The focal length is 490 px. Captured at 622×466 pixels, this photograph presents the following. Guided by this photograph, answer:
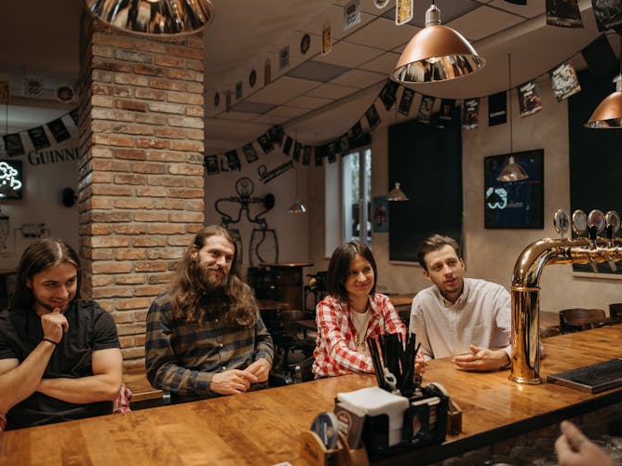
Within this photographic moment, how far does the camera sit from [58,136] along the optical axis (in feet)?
16.5

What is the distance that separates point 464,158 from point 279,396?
612 centimetres

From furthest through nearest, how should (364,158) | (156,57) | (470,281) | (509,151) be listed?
(364,158)
(509,151)
(156,57)
(470,281)

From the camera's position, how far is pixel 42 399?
181 centimetres

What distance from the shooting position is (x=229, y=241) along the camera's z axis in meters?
2.44

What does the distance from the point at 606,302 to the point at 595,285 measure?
22 cm

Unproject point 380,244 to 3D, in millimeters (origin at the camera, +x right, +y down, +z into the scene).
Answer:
(1227, 198, 8683)

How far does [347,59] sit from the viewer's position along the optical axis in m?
5.14

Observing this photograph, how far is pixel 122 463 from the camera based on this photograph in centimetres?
109

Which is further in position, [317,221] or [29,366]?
[317,221]

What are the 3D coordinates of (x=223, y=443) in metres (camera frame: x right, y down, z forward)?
(-0.22, 0.52, 1.20)

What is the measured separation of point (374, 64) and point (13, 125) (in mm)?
6130

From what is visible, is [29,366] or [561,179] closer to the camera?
[29,366]

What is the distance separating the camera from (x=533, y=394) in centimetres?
156

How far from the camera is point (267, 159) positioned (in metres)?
10.7

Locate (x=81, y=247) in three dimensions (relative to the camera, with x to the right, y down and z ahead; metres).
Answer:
(-1.71, 0.11, 3.58)

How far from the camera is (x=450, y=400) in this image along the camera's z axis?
4.11 ft

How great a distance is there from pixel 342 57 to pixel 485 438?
14.8 feet

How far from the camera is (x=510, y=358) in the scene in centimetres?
184

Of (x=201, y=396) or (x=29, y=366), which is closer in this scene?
(x=29, y=366)

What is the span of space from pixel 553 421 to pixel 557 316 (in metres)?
4.52

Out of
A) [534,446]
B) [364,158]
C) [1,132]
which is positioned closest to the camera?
[534,446]

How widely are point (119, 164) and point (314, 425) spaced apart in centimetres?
263
